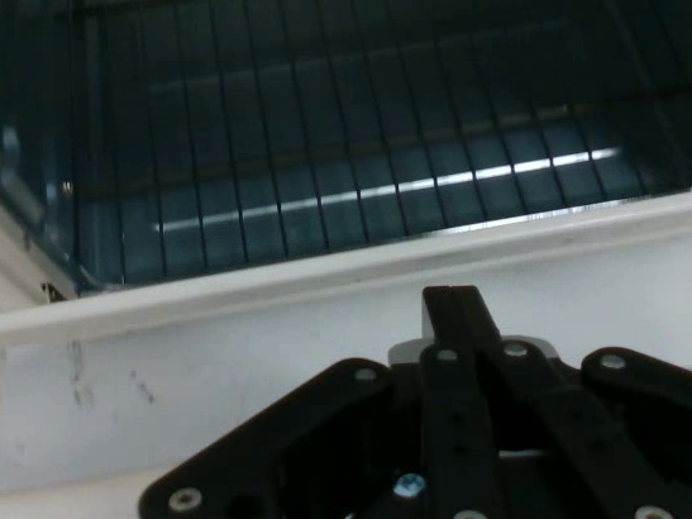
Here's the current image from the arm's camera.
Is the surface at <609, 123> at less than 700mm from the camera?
Yes
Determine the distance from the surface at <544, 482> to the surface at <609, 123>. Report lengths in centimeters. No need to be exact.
Close to 39cm.
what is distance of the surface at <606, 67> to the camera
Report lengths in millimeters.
Its depth is about 483mm.
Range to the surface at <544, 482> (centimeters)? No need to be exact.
11cm.
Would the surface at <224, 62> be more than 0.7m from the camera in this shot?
No
